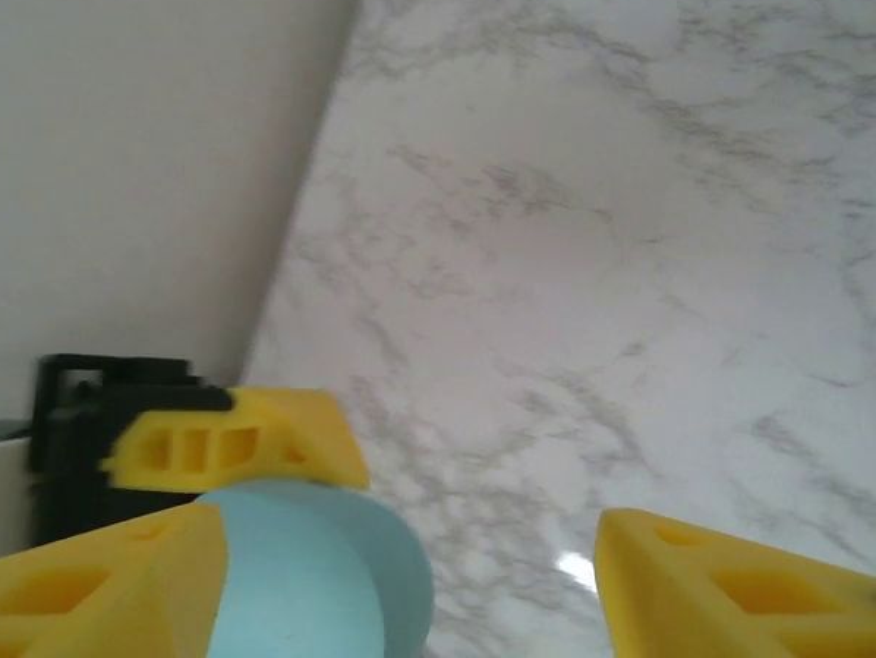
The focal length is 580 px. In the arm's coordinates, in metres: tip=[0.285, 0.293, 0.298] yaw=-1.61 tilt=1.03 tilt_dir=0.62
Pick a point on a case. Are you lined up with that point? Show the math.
Case: at (320, 576)
Spot straight below the gripper: (830, 498)
Error right in the picture ~ -0.027 m
Error up in the picture ~ -0.010 m
Picture right, in the arm's axes = (cos(yaw), sin(yaw)) = (cos(-1.61), sin(-1.61)) = (-0.039, -0.999)
Picture up, in the arm's axes = (-sin(yaw), cos(yaw)) = (0.999, -0.039)
Move = error right * picture right + error up * picture up = -0.027 * (-0.039, -0.999) + (-0.010) * (0.999, -0.039) = (-0.009, 0.027) m
Target = tip + move = (0.285, 0.293) + (-0.009, 0.027) = (0.276, 0.320) m
Length of the move = sqrt((-0.009)**2 + 0.027**2) = 0.028 m
Lined up (within 0.02 m)? 0.028 >= 0.02, so no
